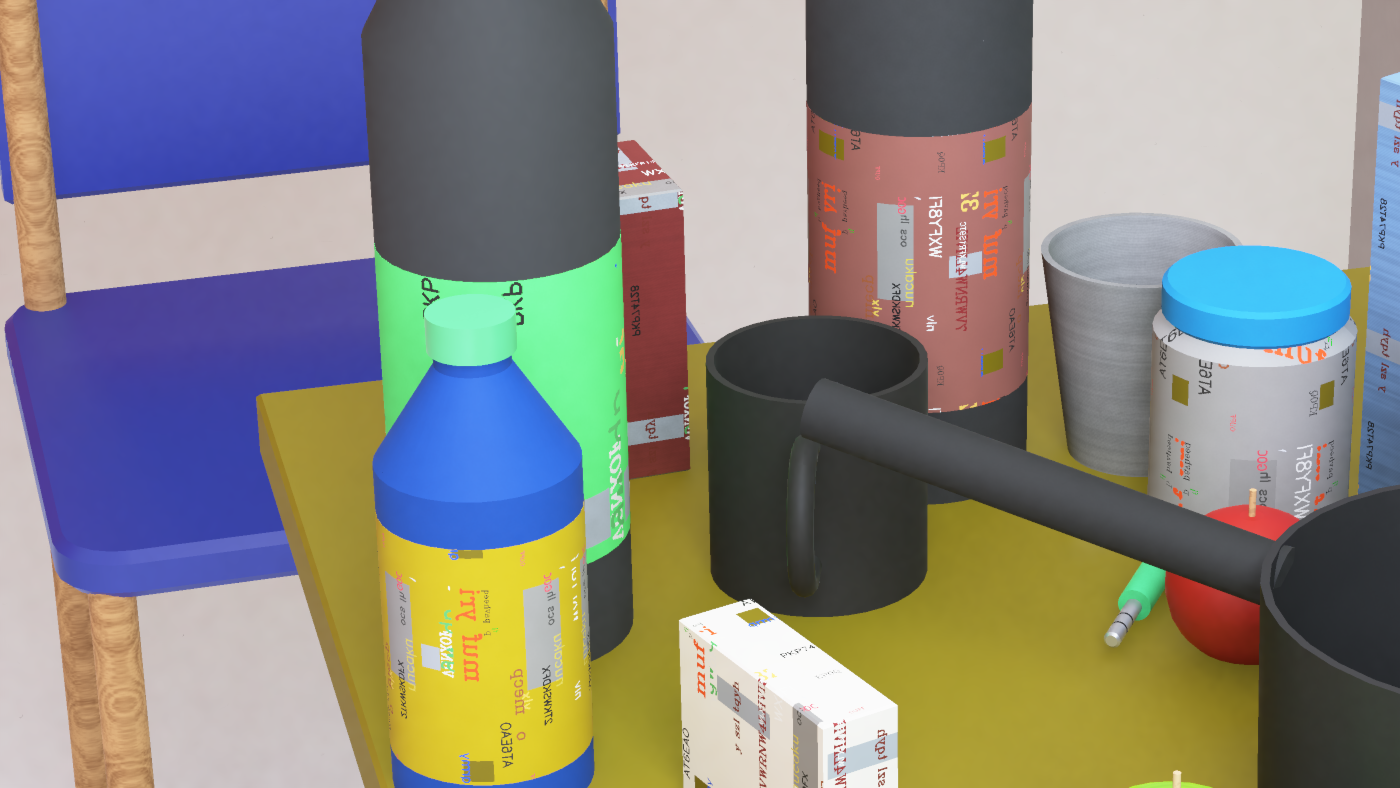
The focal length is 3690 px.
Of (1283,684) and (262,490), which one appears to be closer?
(1283,684)

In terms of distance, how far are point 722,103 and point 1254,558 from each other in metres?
3.012

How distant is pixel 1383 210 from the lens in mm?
1407

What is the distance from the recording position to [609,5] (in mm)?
2500

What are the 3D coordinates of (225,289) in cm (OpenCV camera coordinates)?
(-32.1, -7.1, 249.8)

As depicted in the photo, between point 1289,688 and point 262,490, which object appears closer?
point 1289,688

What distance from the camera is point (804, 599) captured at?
1375 millimetres

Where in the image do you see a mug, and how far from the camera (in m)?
(802,492), 1.322 m

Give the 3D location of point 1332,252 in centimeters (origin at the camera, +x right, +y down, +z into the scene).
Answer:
(64.1, -14.3, 373.9)

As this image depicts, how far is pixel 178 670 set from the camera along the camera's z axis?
9.760 ft

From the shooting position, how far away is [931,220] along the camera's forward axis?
4.640ft

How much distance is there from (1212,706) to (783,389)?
221mm

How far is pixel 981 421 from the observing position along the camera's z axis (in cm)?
145.6

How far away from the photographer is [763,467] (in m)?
1.359

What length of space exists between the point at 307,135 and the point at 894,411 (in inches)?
50.52

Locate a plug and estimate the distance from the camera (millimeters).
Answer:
[1136,601], 1364 millimeters

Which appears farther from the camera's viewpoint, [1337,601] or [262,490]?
[262,490]

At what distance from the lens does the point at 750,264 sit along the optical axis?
12.285 ft

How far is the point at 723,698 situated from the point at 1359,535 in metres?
0.224
